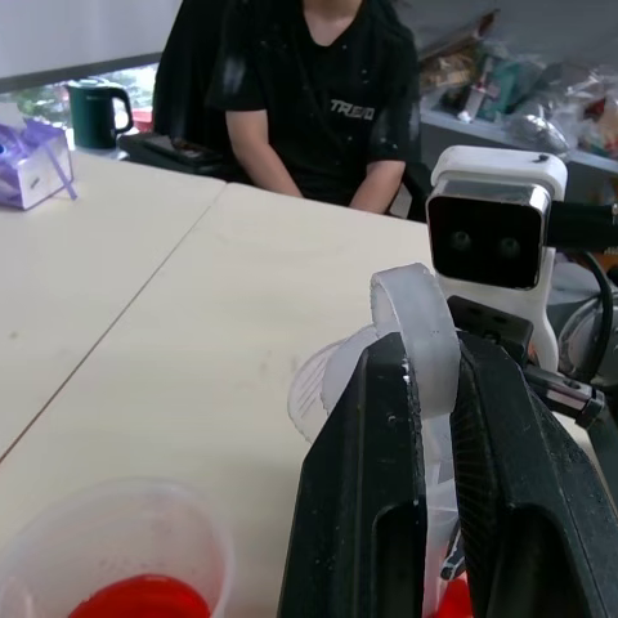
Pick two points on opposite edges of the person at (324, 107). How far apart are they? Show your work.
Real size ≈ 42.1 cm
Opposite edges: (209, 107), (419, 107)
Apparent size = 419 − 209 = 210 px
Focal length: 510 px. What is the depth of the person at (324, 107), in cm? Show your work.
Distance = focal length × real size / apparent size = 510 × 42.1 / 210 = 102.2 cm
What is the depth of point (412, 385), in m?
0.079
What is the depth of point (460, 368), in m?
0.088
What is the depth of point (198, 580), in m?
0.222
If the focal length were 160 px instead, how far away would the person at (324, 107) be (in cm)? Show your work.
Distance = focal length × real size / apparent size = 160 × 42.1 / 210 = 32.1 cm
